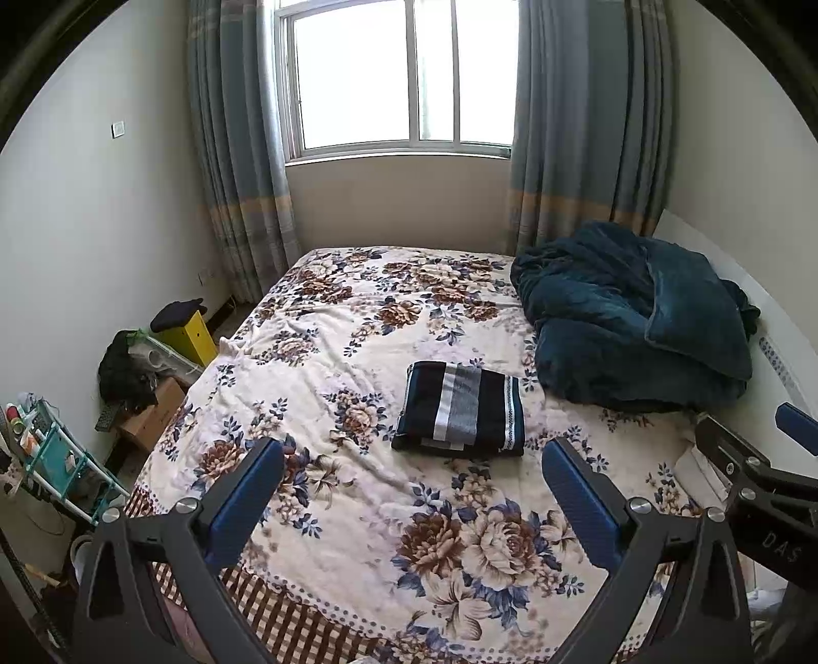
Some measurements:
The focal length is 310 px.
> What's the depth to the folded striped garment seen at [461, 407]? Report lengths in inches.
37.9
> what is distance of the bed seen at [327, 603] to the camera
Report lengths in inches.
20.1
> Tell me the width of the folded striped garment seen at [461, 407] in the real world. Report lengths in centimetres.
39.1
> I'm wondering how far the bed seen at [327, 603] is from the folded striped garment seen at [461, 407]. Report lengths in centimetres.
69.2
